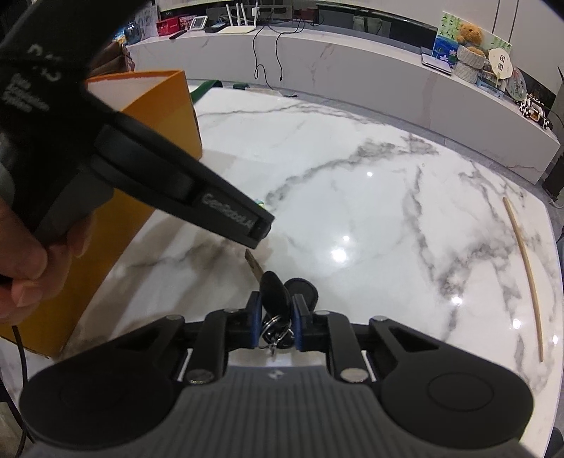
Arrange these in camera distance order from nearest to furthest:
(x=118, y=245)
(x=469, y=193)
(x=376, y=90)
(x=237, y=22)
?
(x=118, y=245) < (x=469, y=193) < (x=376, y=90) < (x=237, y=22)

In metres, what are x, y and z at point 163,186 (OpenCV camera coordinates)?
(-0.034, -0.015, 0.073)

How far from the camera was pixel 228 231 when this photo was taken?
0.095 metres

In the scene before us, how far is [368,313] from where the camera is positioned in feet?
0.647

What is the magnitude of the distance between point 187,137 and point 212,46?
1.308m

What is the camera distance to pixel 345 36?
1006 millimetres

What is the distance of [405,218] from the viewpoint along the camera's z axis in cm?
24.9

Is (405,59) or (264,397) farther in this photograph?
(405,59)

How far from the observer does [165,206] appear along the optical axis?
0.077 metres

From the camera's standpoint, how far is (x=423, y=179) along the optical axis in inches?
11.11

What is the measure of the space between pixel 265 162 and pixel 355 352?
0.856ft

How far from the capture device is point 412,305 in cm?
19.8

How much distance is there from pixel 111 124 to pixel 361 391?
97mm

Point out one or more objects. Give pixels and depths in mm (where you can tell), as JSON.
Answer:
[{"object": "black key fob", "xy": [275, 294], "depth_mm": 138}, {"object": "brass key blade", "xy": [255, 262]}]

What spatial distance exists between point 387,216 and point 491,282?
0.452ft

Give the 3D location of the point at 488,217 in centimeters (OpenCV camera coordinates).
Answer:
(25.9, -2.5, 24.9)

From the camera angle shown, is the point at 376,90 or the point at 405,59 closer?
the point at 405,59

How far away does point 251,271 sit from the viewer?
0.221m
